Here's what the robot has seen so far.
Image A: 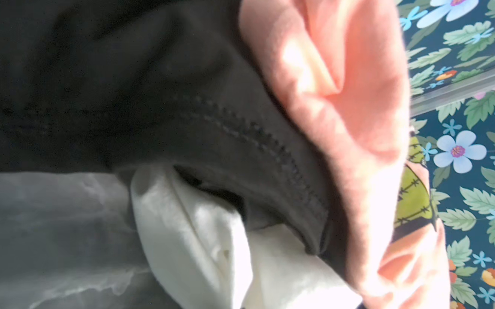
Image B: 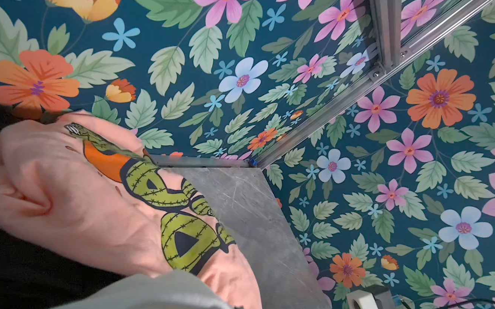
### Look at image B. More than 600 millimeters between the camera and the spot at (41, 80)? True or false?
false

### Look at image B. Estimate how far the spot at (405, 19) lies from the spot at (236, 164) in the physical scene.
Looks like 452 millimeters.

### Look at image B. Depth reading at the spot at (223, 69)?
It's roughly 373 millimeters from the lens.

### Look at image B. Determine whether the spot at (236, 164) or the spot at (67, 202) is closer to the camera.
The spot at (67, 202) is closer.

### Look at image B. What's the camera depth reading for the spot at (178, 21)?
That's 275 millimeters.

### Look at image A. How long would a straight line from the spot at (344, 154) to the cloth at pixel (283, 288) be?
It's about 51 millimeters.

